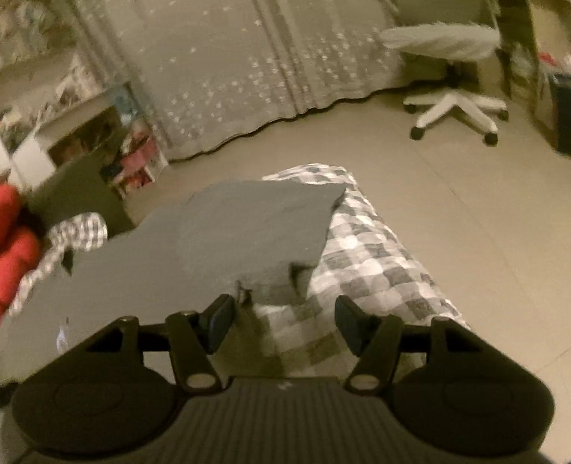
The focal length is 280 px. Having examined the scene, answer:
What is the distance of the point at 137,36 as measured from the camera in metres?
1.213

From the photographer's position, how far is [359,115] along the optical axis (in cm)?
143.3

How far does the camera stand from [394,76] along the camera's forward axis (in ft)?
4.717

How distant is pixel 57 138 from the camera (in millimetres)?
863

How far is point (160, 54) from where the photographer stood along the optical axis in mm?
1313

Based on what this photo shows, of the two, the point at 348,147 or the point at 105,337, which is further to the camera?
the point at 348,147

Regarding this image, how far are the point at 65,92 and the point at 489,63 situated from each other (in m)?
2.811

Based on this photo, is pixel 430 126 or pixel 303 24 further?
pixel 303 24

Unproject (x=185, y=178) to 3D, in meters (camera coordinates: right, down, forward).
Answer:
(-0.654, -0.349, 1.721)

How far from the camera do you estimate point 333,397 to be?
0.051 metres

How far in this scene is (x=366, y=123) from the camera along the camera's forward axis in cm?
132.1

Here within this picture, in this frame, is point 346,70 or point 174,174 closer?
point 346,70

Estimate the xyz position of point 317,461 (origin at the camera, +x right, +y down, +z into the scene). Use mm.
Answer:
(6, 38, 35)

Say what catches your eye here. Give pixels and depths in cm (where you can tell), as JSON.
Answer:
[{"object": "checked bedspread", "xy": [360, 266]}, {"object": "white swivel chair", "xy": [450, 79]}, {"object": "bare floor", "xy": [450, 218], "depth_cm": 67.9}]

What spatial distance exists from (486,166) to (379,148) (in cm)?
46.9

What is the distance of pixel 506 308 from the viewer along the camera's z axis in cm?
43.1

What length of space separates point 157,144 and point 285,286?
185.2cm

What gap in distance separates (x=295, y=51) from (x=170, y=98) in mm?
812
